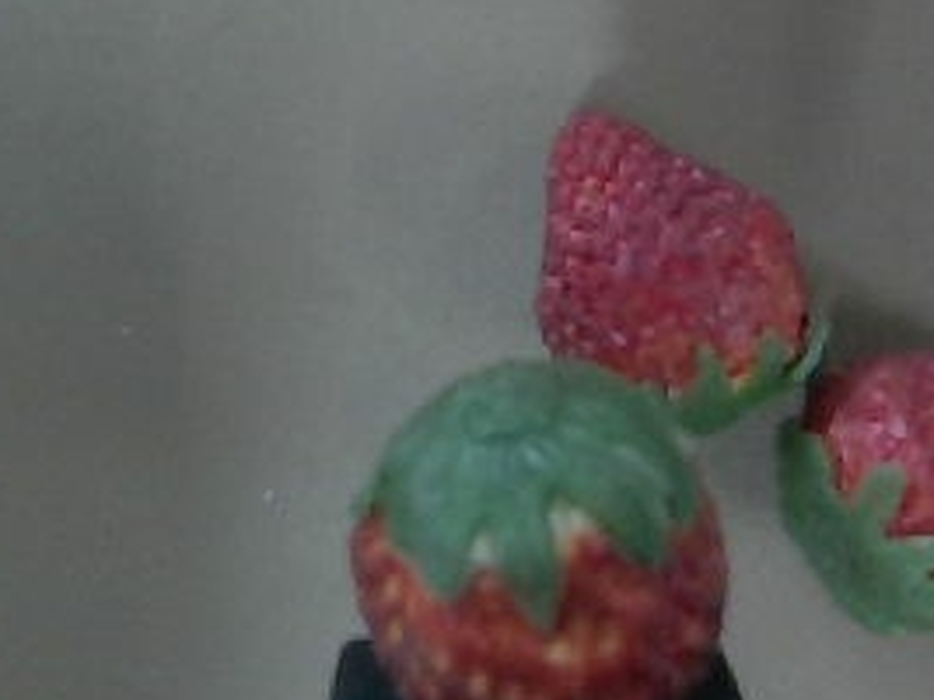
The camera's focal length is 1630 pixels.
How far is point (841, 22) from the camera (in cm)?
19.4
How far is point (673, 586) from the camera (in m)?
0.128
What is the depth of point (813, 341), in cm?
18.6
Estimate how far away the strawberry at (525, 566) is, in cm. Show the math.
Real size ≈ 2.9 cm
Edges: (368, 619), (710, 505)
Apparent size = √((710 − 368)² + (619 − 505)²) = 360 px
Depth = focal length × real size / apparent size = 1630 × 2.9 / 360 = 13.1 cm
